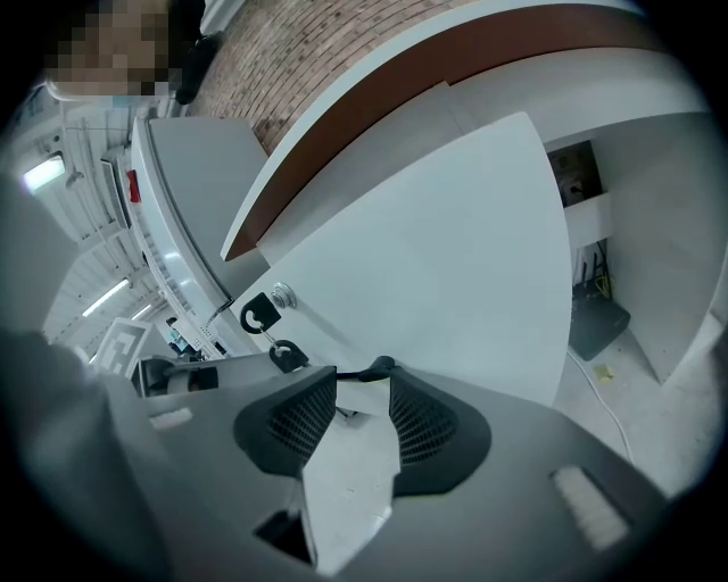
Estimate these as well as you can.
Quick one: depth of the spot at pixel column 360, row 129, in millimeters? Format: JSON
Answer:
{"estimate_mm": 118}
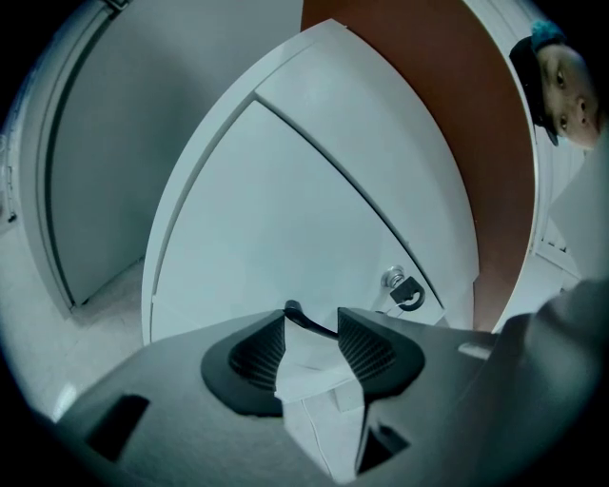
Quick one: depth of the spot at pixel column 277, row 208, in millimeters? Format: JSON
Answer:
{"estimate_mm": 75}
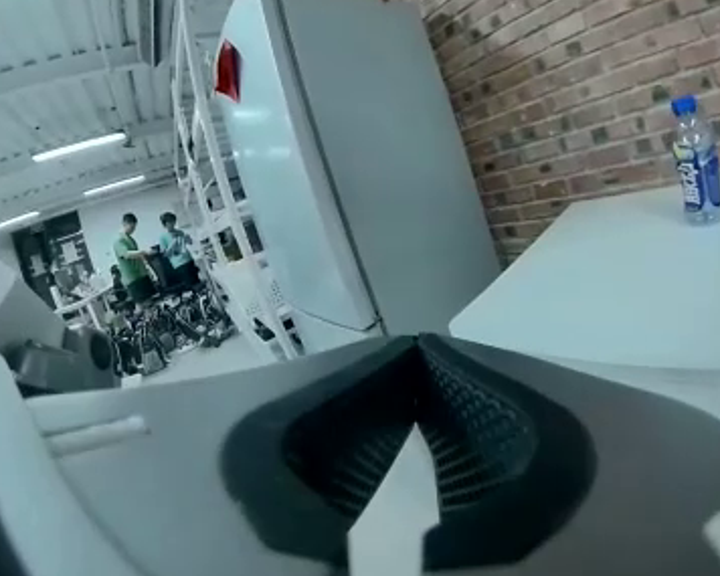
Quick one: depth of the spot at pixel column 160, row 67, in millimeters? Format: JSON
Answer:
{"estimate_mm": 2493}
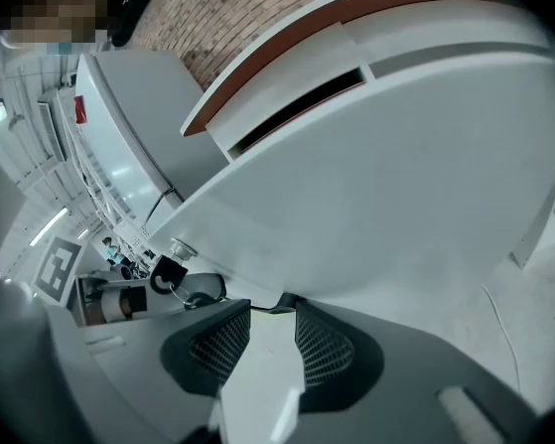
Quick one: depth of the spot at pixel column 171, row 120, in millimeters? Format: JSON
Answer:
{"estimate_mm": 476}
